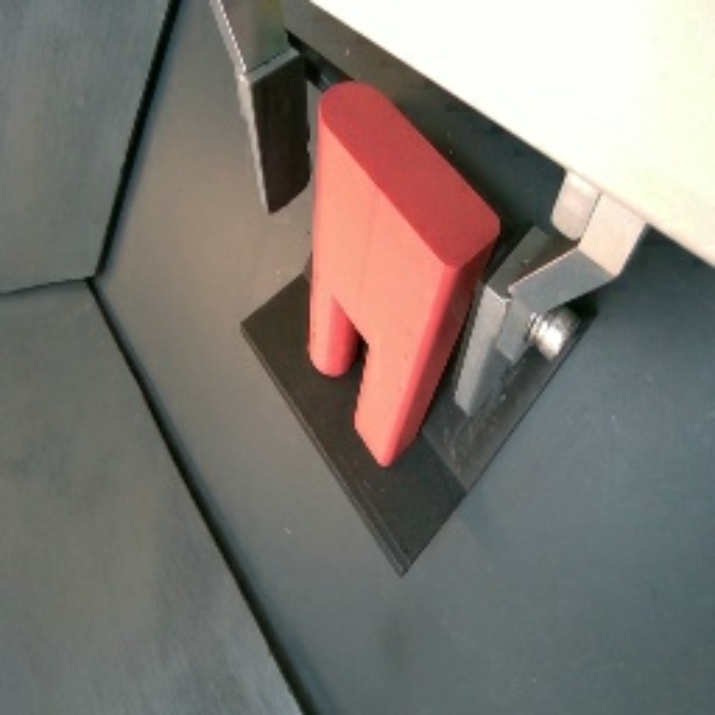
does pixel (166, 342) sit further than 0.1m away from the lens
Yes.
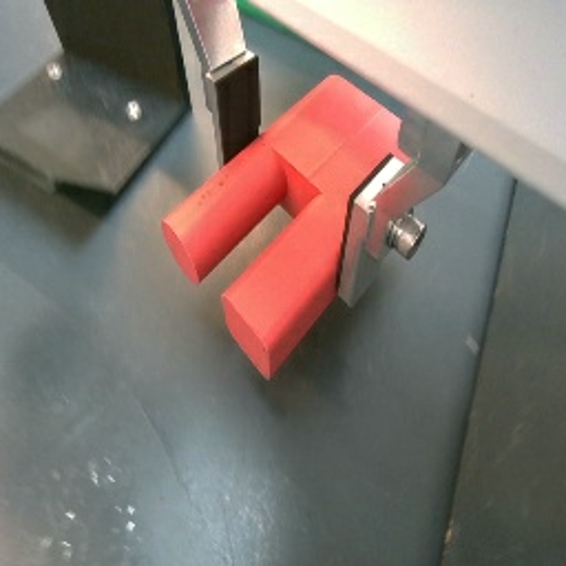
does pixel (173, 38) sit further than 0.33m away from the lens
No.
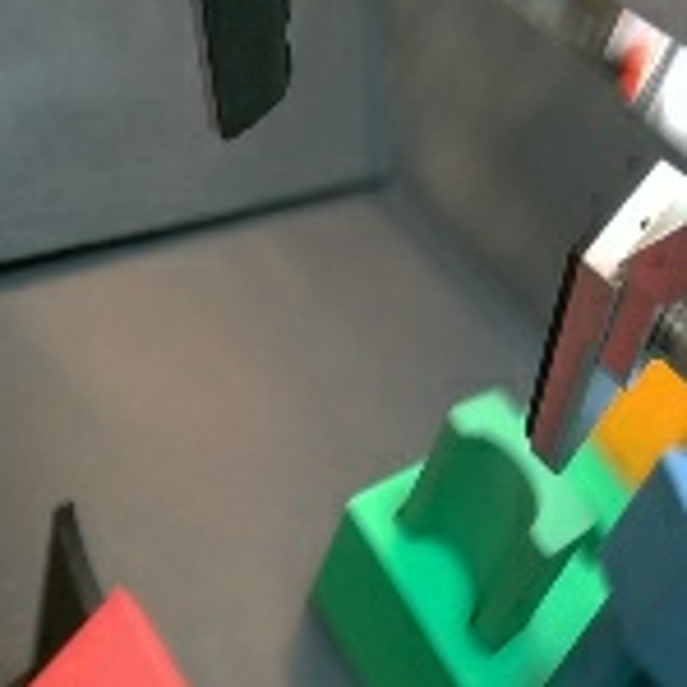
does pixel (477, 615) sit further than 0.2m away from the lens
Yes.
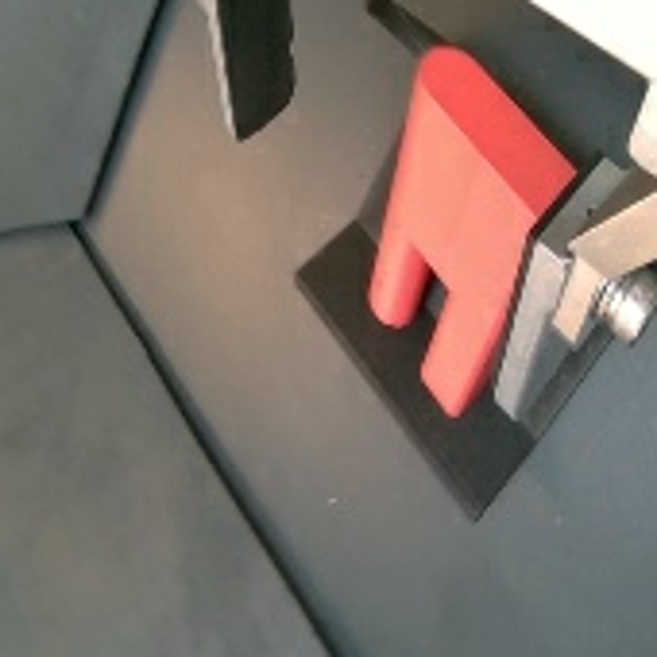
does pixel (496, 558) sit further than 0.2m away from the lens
Yes.
